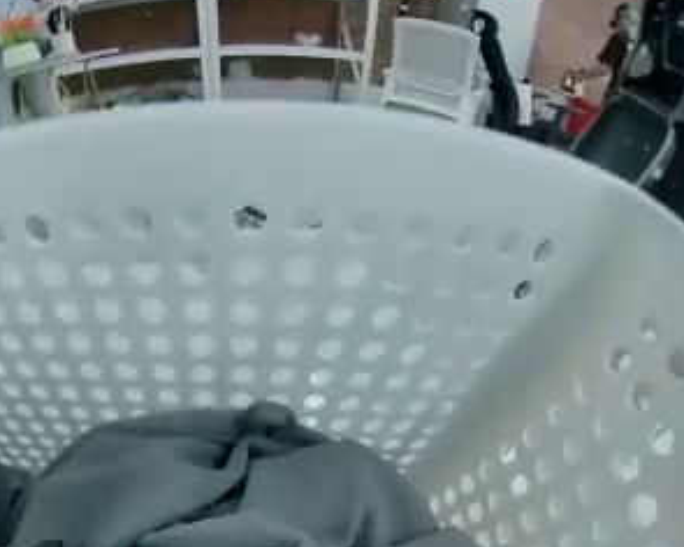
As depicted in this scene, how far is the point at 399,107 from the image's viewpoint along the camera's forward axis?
220.2 cm

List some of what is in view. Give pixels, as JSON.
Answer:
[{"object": "grey laundry", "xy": [214, 492]}, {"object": "basket", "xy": [163, 286]}]

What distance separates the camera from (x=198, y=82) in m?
2.579

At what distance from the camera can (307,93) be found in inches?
116.83

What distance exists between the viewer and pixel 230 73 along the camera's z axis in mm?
2704
